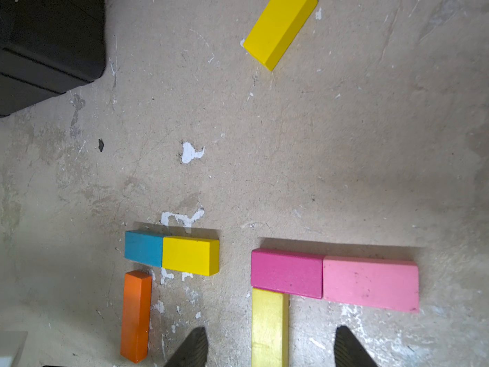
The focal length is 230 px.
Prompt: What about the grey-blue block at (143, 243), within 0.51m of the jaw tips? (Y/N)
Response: Y

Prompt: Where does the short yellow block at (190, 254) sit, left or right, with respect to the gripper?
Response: Pretty sure it's left.

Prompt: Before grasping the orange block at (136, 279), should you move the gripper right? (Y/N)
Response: N

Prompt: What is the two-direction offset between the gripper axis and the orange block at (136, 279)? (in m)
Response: Move 0.146m to the left and 0.094m down.

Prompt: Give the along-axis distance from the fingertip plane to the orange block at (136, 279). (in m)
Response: About 0.134m along the axis.

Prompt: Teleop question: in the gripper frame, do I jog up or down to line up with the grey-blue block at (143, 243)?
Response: It's down in the gripper's frame.

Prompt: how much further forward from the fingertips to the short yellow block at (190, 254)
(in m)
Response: 0.119m along the approach axis.

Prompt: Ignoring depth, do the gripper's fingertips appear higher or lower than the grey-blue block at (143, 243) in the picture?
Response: In the picture, the gripper's fingertips appear lower than the grey-blue block at (143, 243).

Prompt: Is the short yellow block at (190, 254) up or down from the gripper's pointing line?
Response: Shift down.

